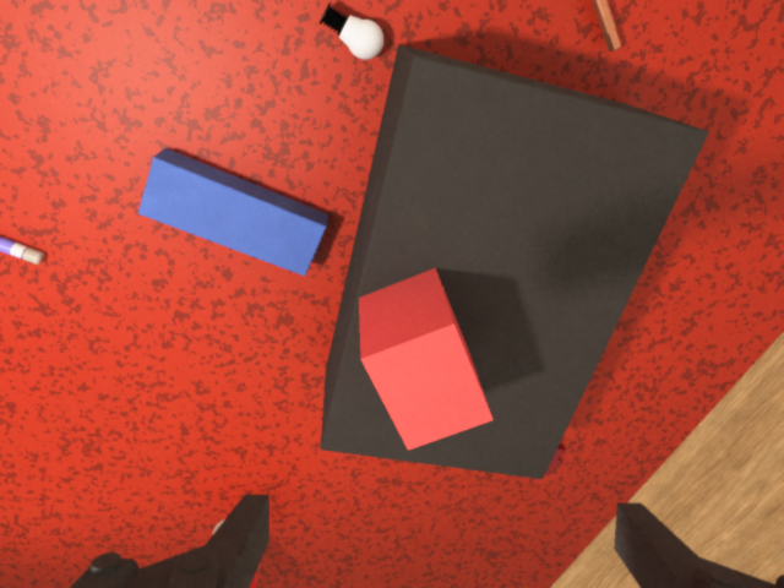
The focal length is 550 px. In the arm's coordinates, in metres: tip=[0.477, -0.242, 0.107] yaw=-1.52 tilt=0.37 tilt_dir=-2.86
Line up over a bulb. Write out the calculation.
Bulb: at (354, 32)
Spot straight below the gripper: (392, 247)
Gap right in the image ≈ -0.015 m
Gap up in the image ≈ 0.092 m
Image right, in the arm's axes = (cos(yaw), sin(yaw)) = (cos(-1.52), sin(-1.52)) = (0.051, -0.999)
Image up, in the arm's axes = (-sin(yaw), cos(yaw)) = (0.999, 0.051)
Move = gap right × image right + gap up × image up = -0.015 × (0.051, -0.999) + 0.092 × (0.999, 0.051) = (0.091, 0.020) m
Goal = tip + move = (0.477, -0.242) + (0.091, 0.020) = (0.568, -0.222) m
Length of the move = √(0.091² + 0.020²) = 0.093 m
Already lined up (within 0.02 m)? 0.093 ≥ 0.02, so no
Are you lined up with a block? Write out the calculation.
Block: at (420, 360)
Spot straight below the gripper: (392, 247)
Gap right in the image ≈ 0.009 m
Gap up in the image ≈ -0.028 m
Image right, in the arm's axes = (cos(yaw), sin(yaw)) = (cos(-1.52), sin(-1.52)) = (0.051, -0.999)
Image up, in the arm's axes = (-sin(yaw), cos(yaw)) = (0.999, 0.051)
Move = gap right × image right + gap up × image up = 0.009 × (0.051, -0.999) + (-0.028) × (0.999, 0.051) = (-0.028, -0.010) m
Goal = tip + move = (0.477, -0.242) + (-0.028, -0.010) = (0.449, -0.252) m
Length of the move = √((-0.028)² + (-0.010)²) = 0.030 m
Lined up (within 0.02 m)? 0.030 ≥ 0.02, so no
